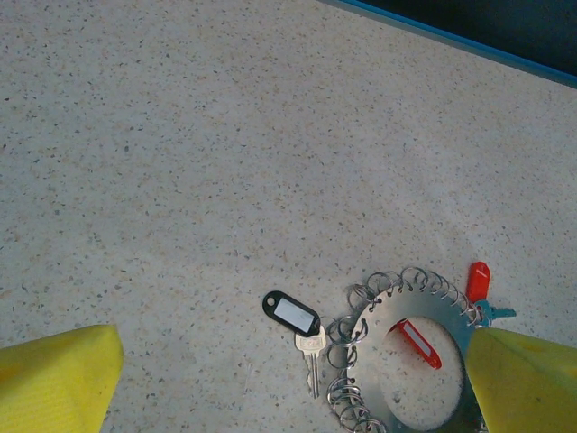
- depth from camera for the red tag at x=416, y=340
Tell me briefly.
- The red tag at x=416, y=340 sits about 286 millimetres away.
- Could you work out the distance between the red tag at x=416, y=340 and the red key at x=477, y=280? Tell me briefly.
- Roughly 98 millimetres.
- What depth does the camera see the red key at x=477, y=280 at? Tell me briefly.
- 333 millimetres from the camera.
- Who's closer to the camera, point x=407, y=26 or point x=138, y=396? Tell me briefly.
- Point x=138, y=396 is in front.
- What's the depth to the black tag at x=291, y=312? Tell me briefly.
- It's about 271 millimetres away.
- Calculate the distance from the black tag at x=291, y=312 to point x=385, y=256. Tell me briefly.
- I get 103 millimetres.
